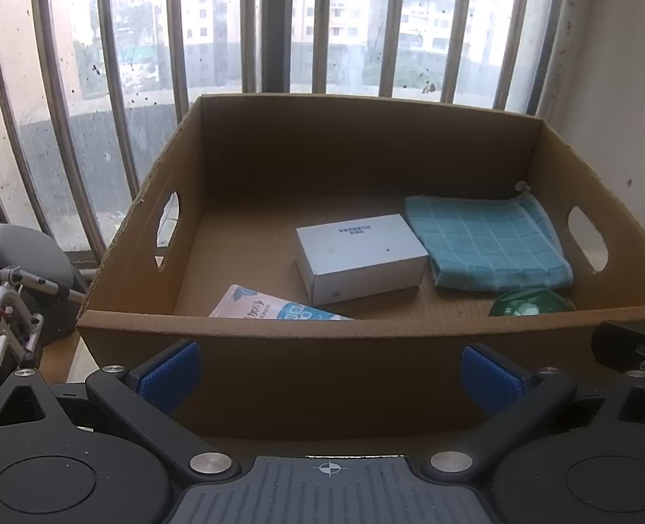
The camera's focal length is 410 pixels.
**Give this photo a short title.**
Gripper facing an open cardboard box

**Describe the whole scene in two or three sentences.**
An open brown cardboard box with cut-out handles sits in front of a window with vertical metal bars. Inside it are a white box, a folded blue-green checked cloth, a pink and blue tube-like package and a rounded green item. A dark gripper with blue pads on its fingers is in the foreground, and buildings can be seen outside.

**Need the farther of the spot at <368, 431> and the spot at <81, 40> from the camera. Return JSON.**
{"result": "spot at <81, 40>"}

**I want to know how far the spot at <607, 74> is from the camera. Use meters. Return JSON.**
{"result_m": 0.602}

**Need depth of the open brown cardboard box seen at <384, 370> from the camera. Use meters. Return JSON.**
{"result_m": 0.190}

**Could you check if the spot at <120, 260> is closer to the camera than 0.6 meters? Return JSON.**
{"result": true}

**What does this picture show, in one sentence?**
A black gripper with blue finger pads is in front of an open cardboard box holding a few items, including a white box and a folded cloth, beside a barred window.

